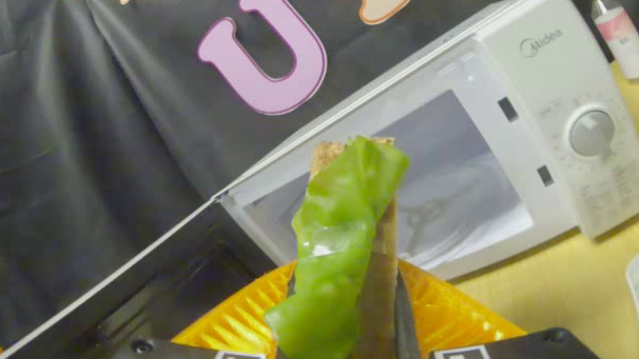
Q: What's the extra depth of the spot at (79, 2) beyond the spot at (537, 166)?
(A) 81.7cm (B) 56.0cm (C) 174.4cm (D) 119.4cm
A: (B) 56.0cm
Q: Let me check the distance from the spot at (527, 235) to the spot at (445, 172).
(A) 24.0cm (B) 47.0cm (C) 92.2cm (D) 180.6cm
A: (A) 24.0cm
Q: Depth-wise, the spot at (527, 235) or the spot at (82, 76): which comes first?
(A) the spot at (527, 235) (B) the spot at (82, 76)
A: (A) the spot at (527, 235)
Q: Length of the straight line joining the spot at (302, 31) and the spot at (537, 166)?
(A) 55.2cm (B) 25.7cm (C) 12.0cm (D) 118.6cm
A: (A) 55.2cm
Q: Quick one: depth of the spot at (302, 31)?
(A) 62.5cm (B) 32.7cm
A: (A) 62.5cm
